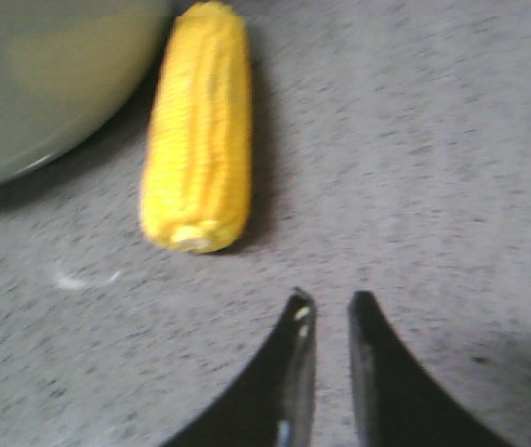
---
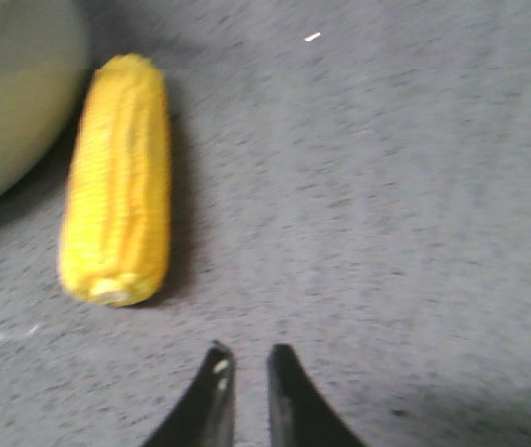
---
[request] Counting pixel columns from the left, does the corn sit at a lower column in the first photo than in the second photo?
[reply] no
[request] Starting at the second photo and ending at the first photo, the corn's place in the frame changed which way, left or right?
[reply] right
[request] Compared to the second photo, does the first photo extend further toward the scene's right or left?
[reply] left
